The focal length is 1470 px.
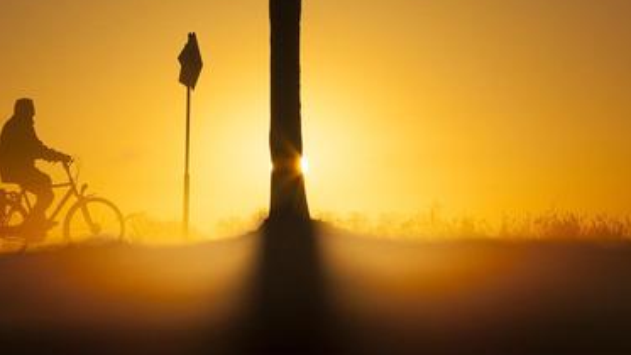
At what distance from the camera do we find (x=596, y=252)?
844 inches

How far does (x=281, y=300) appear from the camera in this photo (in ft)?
57.2

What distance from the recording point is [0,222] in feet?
80.2

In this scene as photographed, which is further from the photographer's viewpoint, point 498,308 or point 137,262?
point 137,262

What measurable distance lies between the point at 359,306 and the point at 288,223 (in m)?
4.36

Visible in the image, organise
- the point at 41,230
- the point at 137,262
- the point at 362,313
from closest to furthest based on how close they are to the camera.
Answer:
the point at 362,313 → the point at 137,262 → the point at 41,230

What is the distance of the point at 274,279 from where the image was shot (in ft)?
60.6

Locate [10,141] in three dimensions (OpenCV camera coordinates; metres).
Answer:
(-4.91, -0.59, 23.66)

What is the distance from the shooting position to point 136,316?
53.7 feet

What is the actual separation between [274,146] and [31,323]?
6.16 m

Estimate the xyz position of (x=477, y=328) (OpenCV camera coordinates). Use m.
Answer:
(1.69, 1.57, 15.36)

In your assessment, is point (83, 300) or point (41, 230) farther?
point (41, 230)

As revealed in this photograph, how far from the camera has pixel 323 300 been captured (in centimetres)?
1716

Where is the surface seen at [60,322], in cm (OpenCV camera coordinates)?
(-283, 160, 1631)

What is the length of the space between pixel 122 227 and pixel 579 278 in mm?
9170

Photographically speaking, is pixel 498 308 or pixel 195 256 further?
pixel 195 256

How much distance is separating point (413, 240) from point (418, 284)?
4.36 m

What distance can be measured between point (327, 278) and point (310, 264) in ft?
2.62

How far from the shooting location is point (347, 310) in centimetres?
1657

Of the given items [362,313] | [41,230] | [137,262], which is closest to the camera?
[362,313]

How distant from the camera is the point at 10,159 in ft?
78.1

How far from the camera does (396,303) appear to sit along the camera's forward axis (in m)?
17.0

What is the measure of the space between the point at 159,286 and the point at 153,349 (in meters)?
4.70
